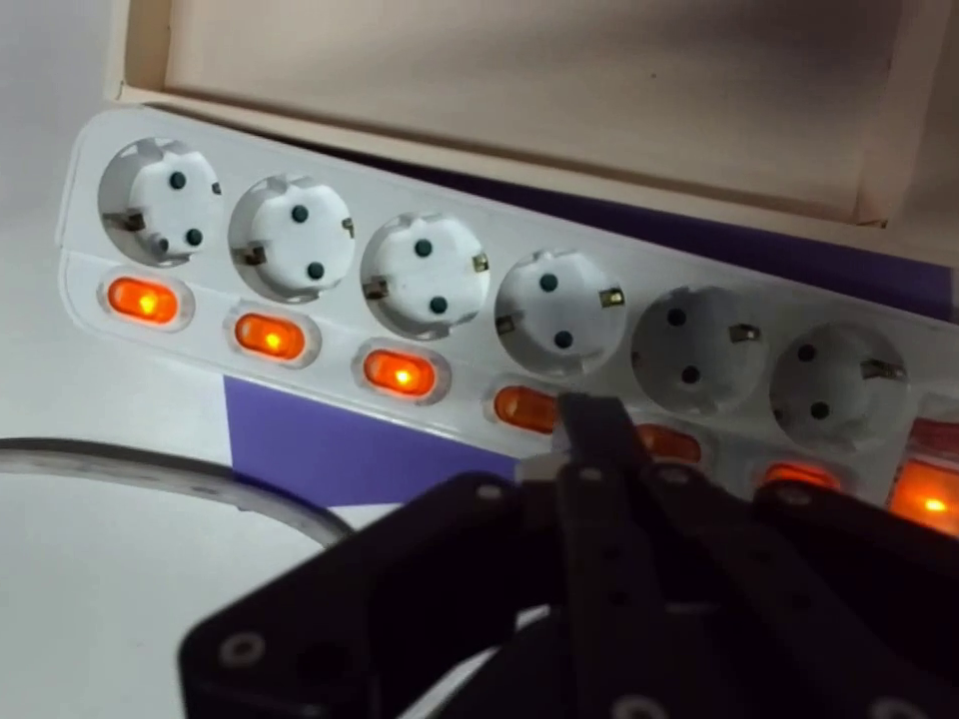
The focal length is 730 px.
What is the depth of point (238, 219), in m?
0.227
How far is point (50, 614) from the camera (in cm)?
28.1
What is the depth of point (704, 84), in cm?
24.7
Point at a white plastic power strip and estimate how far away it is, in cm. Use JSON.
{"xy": [538, 303], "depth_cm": 23.4}
